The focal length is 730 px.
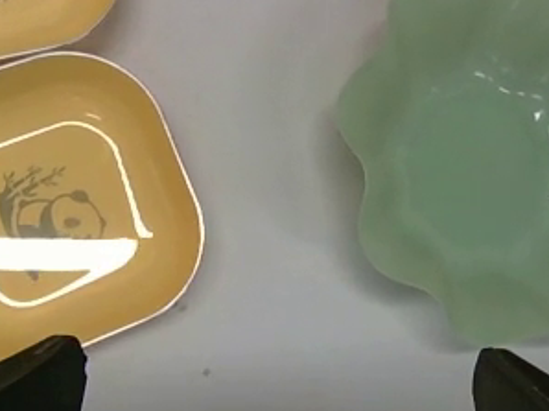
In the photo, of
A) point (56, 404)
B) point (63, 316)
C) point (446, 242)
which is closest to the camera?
point (56, 404)

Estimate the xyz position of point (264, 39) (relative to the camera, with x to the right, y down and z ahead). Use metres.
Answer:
(-0.005, -0.097, 0.439)

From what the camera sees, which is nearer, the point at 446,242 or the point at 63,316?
the point at 63,316

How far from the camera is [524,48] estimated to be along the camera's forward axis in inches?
18.05

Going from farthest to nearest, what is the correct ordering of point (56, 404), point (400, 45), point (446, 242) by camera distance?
point (446, 242)
point (400, 45)
point (56, 404)

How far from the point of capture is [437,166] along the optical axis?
0.455 metres

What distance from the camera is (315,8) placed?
450 mm

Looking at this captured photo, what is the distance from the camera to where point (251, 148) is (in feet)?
1.401

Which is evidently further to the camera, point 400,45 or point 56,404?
point 400,45

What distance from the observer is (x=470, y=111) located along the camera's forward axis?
1.534 ft

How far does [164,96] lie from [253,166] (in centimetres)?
6.3

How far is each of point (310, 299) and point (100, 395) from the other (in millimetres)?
130

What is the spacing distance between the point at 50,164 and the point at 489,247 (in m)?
0.268

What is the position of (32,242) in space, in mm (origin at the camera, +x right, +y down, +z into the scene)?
(-128, 20, 387)

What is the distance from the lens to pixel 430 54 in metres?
0.439

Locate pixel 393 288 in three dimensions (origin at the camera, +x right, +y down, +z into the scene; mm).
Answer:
(73, 51, 437)

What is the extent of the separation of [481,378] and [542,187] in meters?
0.365

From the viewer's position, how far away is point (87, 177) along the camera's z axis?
1.309ft

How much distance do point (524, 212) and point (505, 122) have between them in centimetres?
6.0

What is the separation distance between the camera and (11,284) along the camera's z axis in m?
0.381

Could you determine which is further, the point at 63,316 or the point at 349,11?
the point at 349,11

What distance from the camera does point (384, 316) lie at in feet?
1.419

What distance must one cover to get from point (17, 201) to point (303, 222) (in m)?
0.158
